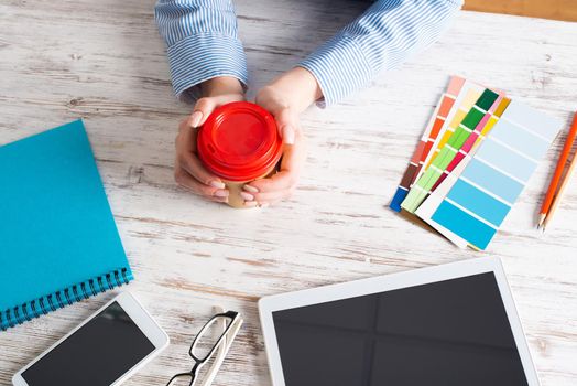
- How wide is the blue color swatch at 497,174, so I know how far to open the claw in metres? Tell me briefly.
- Something like 0.060 meters.
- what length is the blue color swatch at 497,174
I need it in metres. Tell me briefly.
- close to 0.151 meters
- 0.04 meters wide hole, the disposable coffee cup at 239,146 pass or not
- No.
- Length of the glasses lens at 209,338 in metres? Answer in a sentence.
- That's around 0.049 meters.
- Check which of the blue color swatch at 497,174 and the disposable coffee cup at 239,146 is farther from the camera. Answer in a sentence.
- I think the blue color swatch.
